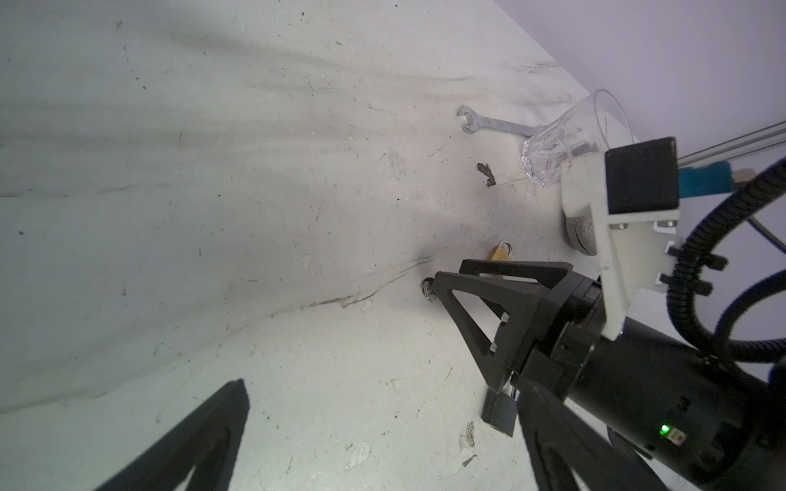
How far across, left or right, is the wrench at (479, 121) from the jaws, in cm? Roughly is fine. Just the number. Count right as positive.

11

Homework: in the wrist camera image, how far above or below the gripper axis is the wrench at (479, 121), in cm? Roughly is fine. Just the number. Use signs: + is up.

6

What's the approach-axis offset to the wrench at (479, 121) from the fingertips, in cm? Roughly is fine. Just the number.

28

